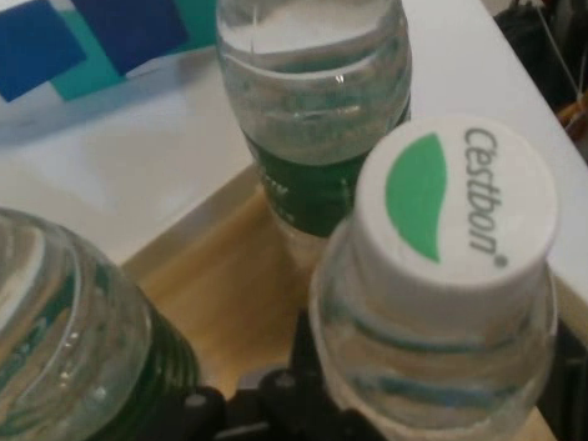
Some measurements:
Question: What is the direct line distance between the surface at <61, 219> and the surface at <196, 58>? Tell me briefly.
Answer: Approximately 10.8 centimeters.

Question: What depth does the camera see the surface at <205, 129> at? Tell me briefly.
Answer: That's 37.4 centimeters.

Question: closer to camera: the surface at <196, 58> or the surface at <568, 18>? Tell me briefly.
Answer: The surface at <196, 58> is nearer the lens.

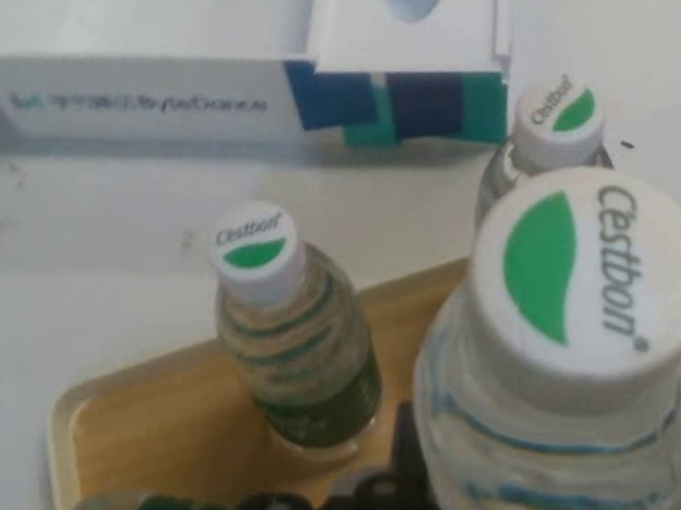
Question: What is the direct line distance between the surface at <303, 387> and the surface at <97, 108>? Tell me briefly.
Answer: Approximately 27.3 centimeters.

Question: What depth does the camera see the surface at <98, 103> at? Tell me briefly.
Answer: That's 54.3 centimeters.

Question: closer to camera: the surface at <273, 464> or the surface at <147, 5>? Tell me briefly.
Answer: The surface at <273, 464> is nearer the lens.

